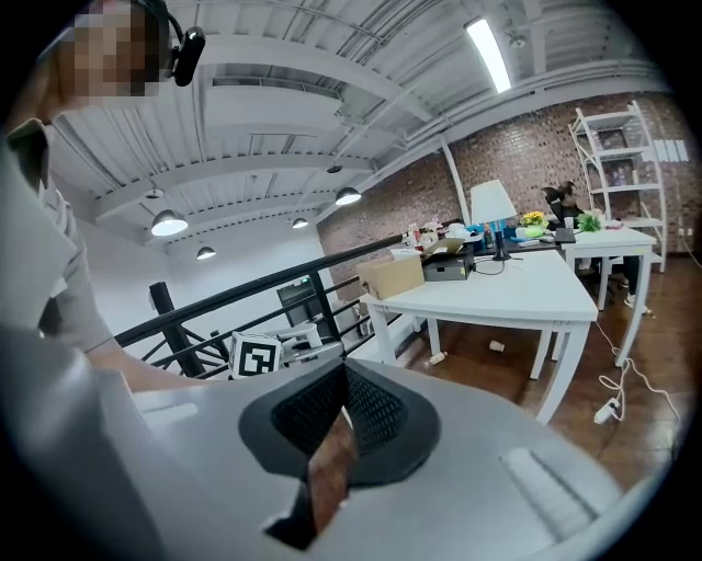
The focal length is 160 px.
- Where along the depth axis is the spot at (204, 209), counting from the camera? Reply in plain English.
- In this image, the depth of the spot at (204, 209) is roughly 324 cm.
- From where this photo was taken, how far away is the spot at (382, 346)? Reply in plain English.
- The camera sees the spot at (382, 346) at a depth of 84 cm.
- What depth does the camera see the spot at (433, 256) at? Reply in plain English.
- Looking through the camera, the spot at (433, 256) is about 79 cm away.
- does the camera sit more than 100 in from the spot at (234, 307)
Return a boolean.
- true
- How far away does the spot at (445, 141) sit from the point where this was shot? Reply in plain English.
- Relative to the camera, the spot at (445, 141) sits at a depth of 226 cm.
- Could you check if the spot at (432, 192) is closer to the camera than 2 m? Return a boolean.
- false
